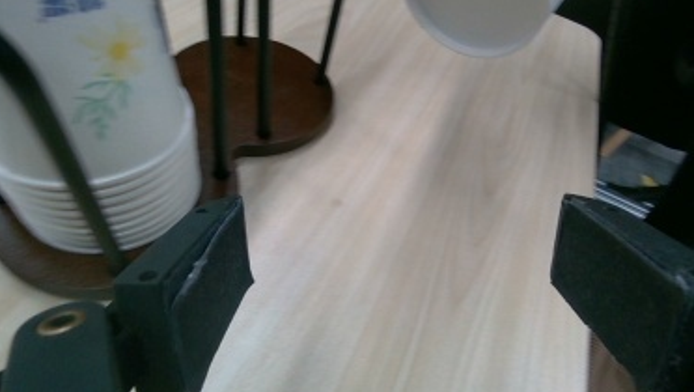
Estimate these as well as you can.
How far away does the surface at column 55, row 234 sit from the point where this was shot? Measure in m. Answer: about 0.160 m
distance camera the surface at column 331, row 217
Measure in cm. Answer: about 22.1 cm
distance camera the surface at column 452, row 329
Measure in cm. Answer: about 19.3 cm
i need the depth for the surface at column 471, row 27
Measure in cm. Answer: about 14.8 cm
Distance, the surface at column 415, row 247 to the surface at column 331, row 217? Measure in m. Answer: about 0.048 m
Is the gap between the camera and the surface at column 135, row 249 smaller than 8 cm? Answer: no
